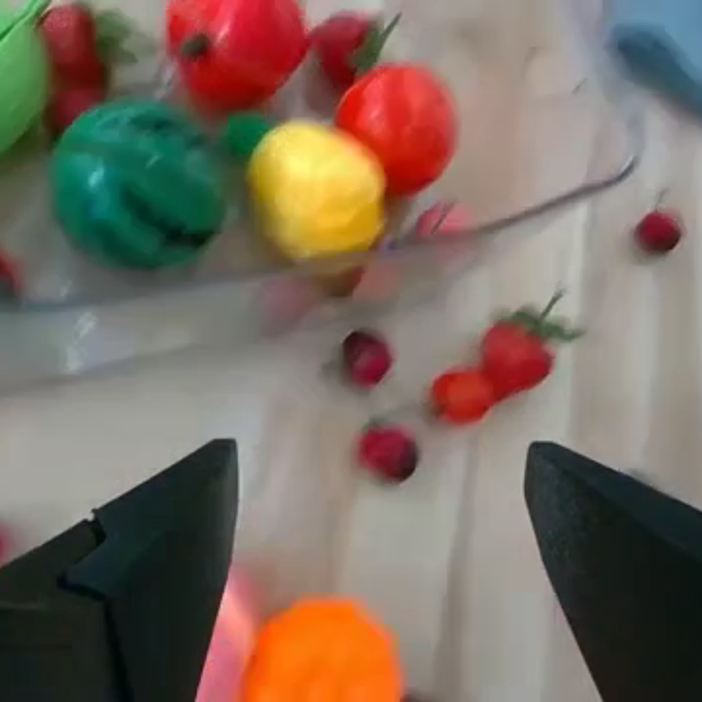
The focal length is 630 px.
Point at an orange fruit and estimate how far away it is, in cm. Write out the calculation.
Pixel: (324, 654)
Edges: (254, 650), (394, 650)
Span in pixels = 394 - 254 = 140 px
Actual span ≈ 4.4 cm
Depth = focal length × actual span / span in pixels = 630 × 4.4 / 140 = 19.8 cm
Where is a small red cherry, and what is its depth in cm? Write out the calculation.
Pixel: (367, 350)
Edges: (346, 338), (383, 375)
Span in pixels = √((383 - 346)² + (375 - 338)²) = 52 px
Actual span ≈ 2.2 cm
Depth = focal length × actual span / span in pixels = 630 × 2.2 / 52 = 26.7 cm
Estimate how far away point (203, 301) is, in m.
0.255
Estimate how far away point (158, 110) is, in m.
0.211
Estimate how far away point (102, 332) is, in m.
0.240
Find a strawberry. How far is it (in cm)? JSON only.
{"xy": [350, 38], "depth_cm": 28.3}
